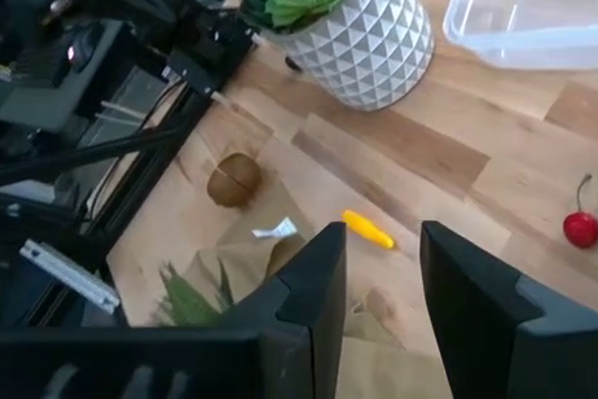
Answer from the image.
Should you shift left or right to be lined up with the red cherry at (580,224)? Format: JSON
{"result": "right"}
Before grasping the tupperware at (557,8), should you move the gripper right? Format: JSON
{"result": true}
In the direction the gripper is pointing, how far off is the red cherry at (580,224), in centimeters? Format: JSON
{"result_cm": 13.9}
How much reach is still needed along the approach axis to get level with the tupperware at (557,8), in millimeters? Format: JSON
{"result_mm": 289}
